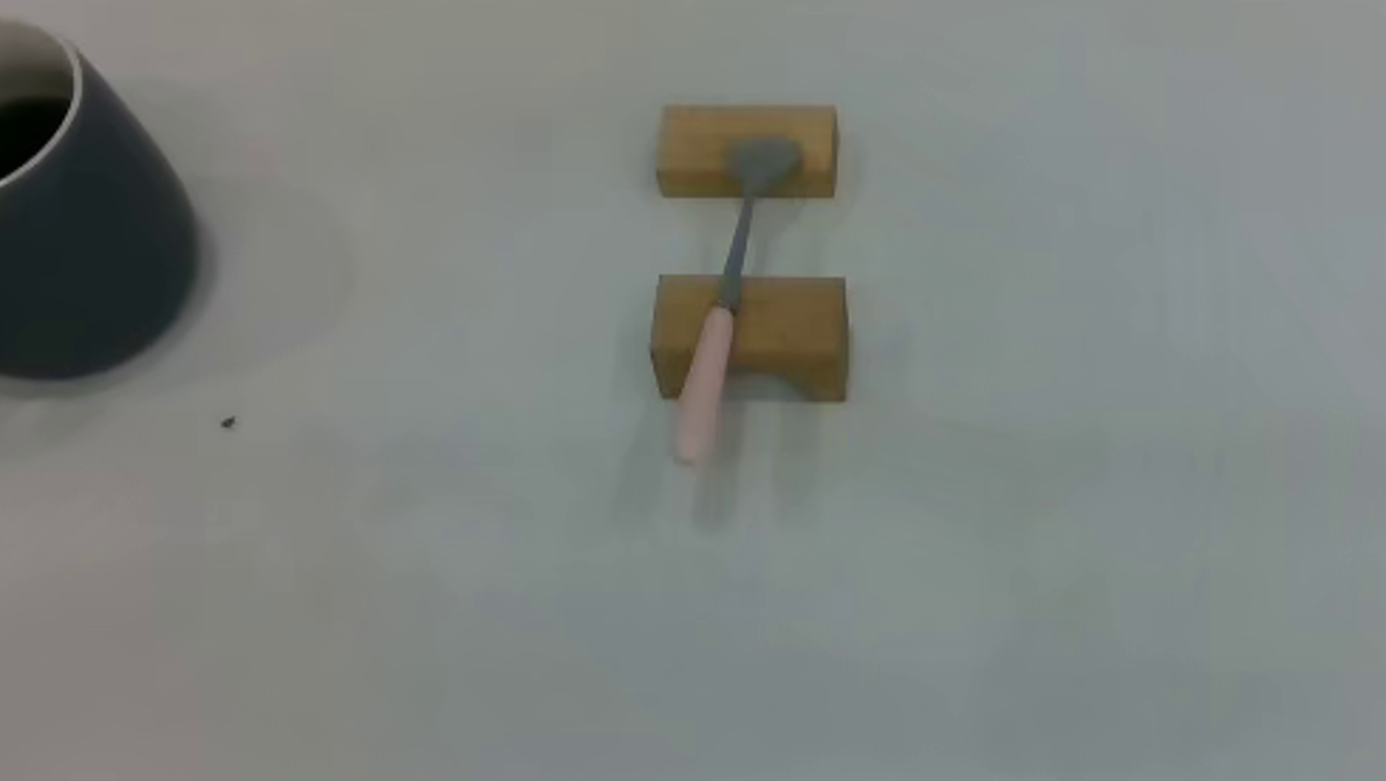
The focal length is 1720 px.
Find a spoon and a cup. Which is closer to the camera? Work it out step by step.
Spoon: pixel (759, 162), depth ≈ 59.6 cm
Cup: pixel (80, 207), depth ≈ 53.3 cm
Comparison: 53.3 < 59.6
Closer to the camera: cup
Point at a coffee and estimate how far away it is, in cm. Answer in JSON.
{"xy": [12, 134], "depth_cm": 56.8}
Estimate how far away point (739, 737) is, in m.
0.506
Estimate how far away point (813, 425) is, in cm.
55.9
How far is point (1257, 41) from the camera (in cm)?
63.6
